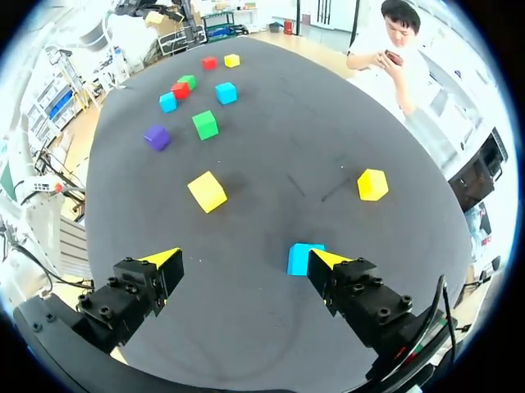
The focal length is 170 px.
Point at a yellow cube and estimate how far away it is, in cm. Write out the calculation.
Pixel: (207, 190)
Edge pixels: (198, 178), (217, 206)
Size in pixels = sqrt((217 - 198)**2 + (206 - 178)**2) = 34 px
Physical size ~ 3.8 cm
Depth = focal length * physical size / size in pixels = 170 * 3.8 / 34 = 19.0 cm
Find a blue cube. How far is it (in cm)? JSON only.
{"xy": [298, 257], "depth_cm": 14.3}
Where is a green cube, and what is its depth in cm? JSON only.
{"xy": [205, 122], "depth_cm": 23.3}
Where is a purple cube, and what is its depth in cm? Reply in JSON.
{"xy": [156, 135], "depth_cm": 23.2}
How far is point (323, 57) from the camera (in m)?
1.636
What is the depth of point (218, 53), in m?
0.463
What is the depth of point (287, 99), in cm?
29.7
